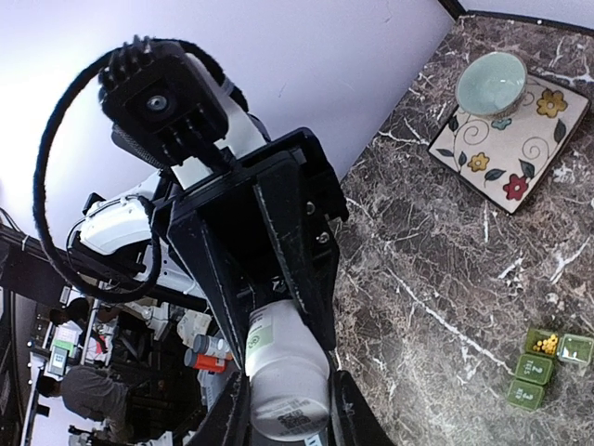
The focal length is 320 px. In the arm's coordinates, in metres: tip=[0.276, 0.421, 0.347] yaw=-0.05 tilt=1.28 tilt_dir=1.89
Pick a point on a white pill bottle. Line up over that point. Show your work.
White pill bottle: at (288, 367)
Where the gripper would land: (289, 385)
Error right in the picture: about 0.007 m
Error up in the picture: about 0.004 m
Picture right, in the arm's axes = (cos(yaw), sin(yaw)) = (cos(-0.05), sin(-0.05)) = (0.999, -0.050)
Picture up, in the arm's axes = (-sin(yaw), cos(yaw)) = (0.050, 0.999)
Move = error right * picture right + error up * picture up = 0.007 * (0.999, -0.050) + 0.004 * (0.050, 0.999) = (0.007, 0.004) m
New position = tip + move = (0.276, 0.421) + (0.007, 0.004) = (0.283, 0.425) m
Distance to move = sqrt(0.007^2 + 0.004^2) = 0.008 m
Lined up before moving (within 0.02 m)? 0.008 < 0.02, so yes
